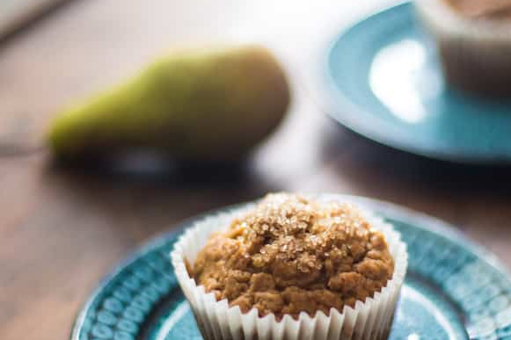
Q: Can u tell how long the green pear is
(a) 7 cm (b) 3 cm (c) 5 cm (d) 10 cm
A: (d)
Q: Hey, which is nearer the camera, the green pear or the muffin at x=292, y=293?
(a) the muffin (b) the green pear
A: (a)
